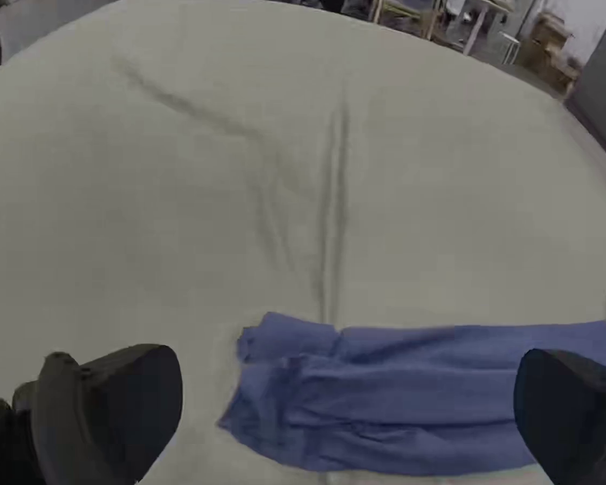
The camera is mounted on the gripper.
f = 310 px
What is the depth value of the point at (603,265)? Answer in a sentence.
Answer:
From where the picture was taken, the point at (603,265) is about 14.4 inches away.
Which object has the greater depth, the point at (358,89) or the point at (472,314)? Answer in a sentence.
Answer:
Of the point at (358,89) and the point at (472,314), the more distant from the viewpoint is the point at (358,89).
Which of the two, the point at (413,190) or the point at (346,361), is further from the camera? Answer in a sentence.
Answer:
Between the point at (413,190) and the point at (346,361), the greater distance from the camera belongs to the point at (413,190).
